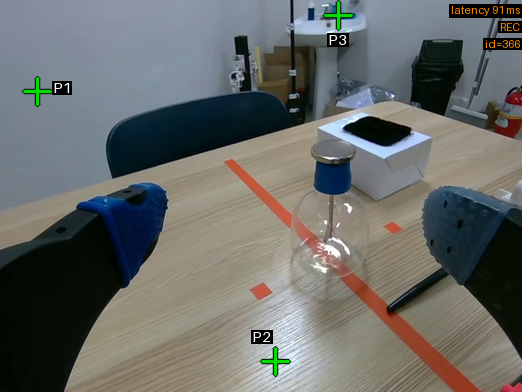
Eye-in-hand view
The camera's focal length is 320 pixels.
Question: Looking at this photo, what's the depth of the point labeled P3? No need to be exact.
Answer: 2342 mm.

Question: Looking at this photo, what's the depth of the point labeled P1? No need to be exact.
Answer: 1253 mm.

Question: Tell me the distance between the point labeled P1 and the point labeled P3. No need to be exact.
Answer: 2035 mm.

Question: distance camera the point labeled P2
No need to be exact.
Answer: 309 mm.

